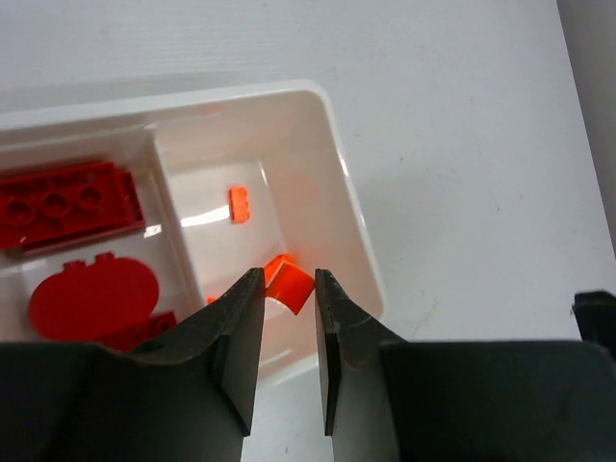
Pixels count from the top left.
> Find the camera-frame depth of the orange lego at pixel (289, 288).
15.0 centimeters
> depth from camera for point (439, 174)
35.1 centimeters
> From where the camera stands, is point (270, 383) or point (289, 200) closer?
point (270, 383)
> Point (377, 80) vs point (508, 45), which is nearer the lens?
point (377, 80)
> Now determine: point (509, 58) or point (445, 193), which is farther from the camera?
point (509, 58)
